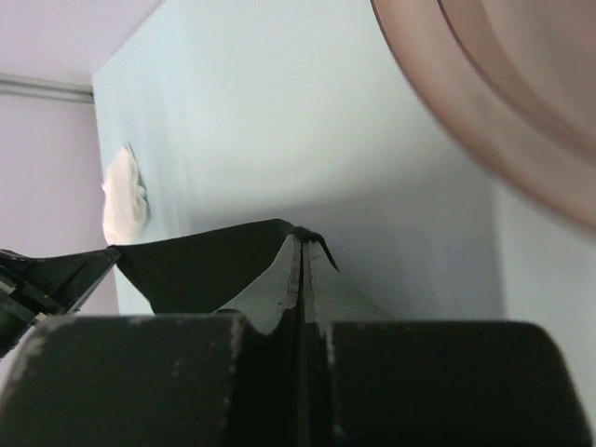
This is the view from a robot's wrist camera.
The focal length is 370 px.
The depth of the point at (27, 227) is 72.8 cm.
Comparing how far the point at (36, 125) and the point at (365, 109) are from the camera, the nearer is the point at (365, 109).
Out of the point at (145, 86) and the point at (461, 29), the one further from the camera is the point at (145, 86).
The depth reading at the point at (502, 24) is 18.3 cm.
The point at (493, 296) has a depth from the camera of 23.2 cm.
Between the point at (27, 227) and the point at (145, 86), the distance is 39.2 cm.
